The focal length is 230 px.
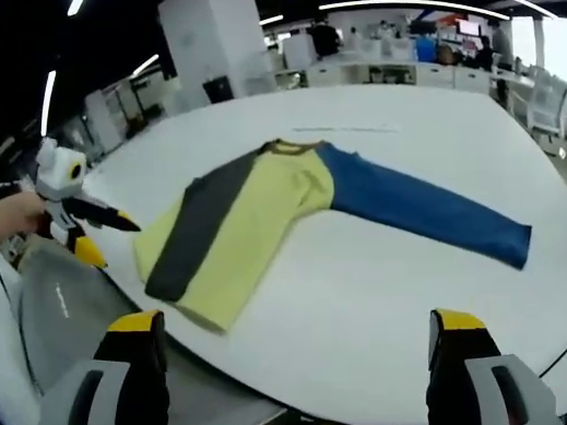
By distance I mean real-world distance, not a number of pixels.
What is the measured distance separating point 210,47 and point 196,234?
3075mm

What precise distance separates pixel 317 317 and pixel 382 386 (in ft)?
0.320

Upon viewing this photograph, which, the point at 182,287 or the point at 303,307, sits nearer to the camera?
the point at 303,307

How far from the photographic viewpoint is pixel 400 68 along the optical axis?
10.575 feet

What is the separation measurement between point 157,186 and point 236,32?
117.55 inches

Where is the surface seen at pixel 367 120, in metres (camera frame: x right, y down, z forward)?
(0.229, -0.255, 0.575)

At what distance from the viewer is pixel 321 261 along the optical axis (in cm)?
26.9

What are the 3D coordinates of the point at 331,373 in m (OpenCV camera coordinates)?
(0.041, 0.143, 0.167)

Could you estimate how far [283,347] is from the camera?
0.198 meters

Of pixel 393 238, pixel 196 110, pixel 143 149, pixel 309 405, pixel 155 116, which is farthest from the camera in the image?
pixel 155 116

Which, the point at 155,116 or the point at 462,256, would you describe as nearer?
the point at 462,256

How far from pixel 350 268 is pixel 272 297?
0.307 ft

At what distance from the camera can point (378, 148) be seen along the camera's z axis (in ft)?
1.461

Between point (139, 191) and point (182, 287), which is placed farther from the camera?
point (139, 191)

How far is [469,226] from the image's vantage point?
233 mm

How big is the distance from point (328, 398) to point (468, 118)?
0.756m

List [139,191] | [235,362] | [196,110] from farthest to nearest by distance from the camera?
1. [196,110]
2. [139,191]
3. [235,362]

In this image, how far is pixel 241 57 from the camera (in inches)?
101.87

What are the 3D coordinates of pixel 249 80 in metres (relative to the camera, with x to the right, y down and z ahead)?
(-0.473, -1.762, 2.720)

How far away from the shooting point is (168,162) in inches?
28.47

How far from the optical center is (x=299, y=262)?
27.6 centimetres

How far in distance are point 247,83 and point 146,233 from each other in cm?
294.0

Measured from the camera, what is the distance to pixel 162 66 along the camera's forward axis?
110.47 inches
